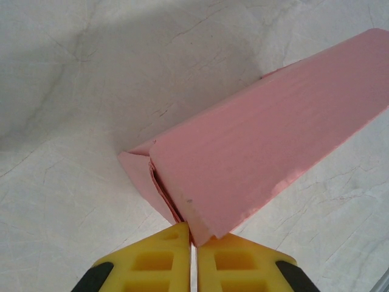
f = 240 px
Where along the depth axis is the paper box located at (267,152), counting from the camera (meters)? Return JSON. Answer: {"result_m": 0.089}
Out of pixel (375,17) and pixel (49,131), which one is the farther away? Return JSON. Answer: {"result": "pixel (375,17)"}
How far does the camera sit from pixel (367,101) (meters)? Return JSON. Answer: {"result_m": 0.108}
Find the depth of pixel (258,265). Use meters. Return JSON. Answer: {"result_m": 0.062}
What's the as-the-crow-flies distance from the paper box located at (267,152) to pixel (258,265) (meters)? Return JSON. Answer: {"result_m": 0.041}
